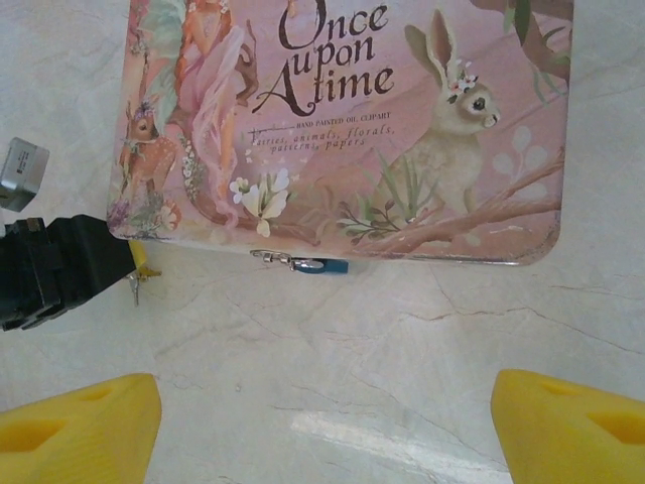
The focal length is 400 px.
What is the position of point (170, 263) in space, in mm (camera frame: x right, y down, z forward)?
(-127, 17, 341)

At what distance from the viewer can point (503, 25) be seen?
0.465 ft

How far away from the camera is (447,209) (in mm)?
147

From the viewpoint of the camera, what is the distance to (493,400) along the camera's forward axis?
3.65 inches

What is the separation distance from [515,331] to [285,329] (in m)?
0.15

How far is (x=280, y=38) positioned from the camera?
192 mm

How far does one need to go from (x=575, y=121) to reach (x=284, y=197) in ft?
0.51

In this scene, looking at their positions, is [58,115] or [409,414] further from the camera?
[58,115]

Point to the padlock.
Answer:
(325, 266)

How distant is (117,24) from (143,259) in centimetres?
26.2

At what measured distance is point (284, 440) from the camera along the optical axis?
0.899 feet

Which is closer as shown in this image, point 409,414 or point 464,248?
point 464,248

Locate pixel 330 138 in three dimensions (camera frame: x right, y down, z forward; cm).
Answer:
(0.5, -4.6, 17.4)

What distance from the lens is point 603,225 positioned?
19.4 cm

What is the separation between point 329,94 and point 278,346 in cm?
17.8

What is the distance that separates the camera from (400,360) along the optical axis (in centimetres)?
23.8

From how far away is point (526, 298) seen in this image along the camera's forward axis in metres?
0.21
